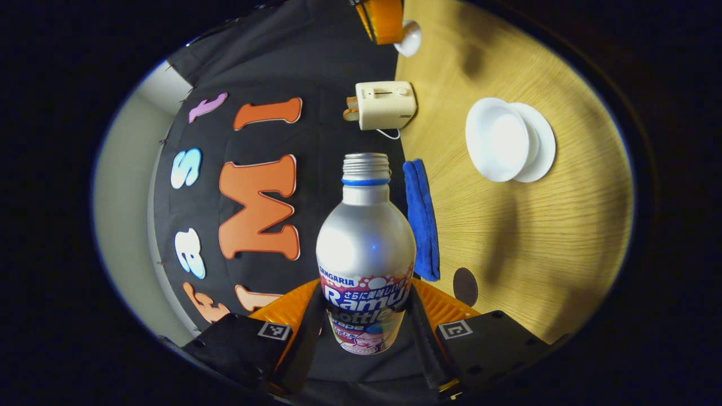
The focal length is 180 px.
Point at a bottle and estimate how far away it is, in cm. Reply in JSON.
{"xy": [364, 243], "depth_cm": 8.3}
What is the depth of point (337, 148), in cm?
55.8
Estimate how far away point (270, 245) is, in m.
0.473
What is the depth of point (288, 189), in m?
0.510
